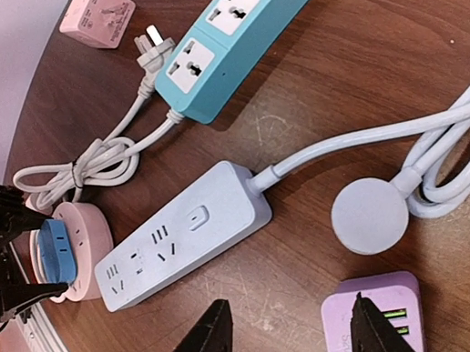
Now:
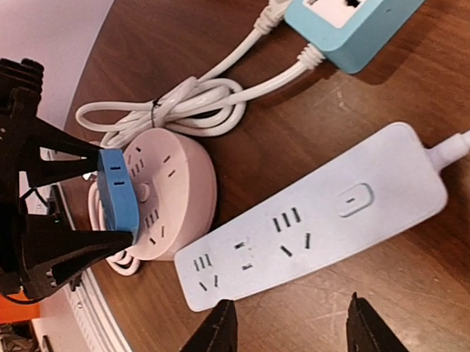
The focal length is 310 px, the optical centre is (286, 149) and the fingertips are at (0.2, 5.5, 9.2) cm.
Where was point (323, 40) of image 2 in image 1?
[177, 103]
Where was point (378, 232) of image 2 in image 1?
[214, 240]
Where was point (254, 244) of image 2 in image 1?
[142, 253]
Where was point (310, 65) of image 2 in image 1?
[175, 120]
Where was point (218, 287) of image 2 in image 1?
[123, 290]
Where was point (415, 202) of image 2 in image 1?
[235, 217]
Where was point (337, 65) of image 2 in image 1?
[194, 119]
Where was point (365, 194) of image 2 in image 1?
[203, 213]
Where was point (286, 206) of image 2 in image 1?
[158, 225]
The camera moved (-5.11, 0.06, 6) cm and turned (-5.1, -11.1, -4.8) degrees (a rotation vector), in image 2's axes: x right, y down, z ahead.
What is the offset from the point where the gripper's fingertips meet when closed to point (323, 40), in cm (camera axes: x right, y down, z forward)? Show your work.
Match in image 1: (177, 103)
Lens distortion: too large to triangulate
Estimated depth ≈ 15.0 cm
Right of the camera ≈ 1.9 cm
Down from the camera ≈ -5.6 cm
Offset = (right, down, depth) - fingertips = (1.9, -5.6, 15.0) - (0.2, 5.5, 9.2) = (1.7, -11.1, 5.8) cm
Between the fingers? no
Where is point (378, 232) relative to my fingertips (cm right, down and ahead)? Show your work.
Match in image 1: (214, 240)
Lens distortion: too large to triangulate
Estimated depth ≈ 12.5 cm
Right of the camera ≈ 3.9 cm
Down from the camera ≈ 3.5 cm
Offset = (right, down, depth) - fingertips = (3.9, 3.5, 12.5) - (0.2, 5.5, 9.2) = (3.7, -2.0, 3.3) cm
Between the fingers? no
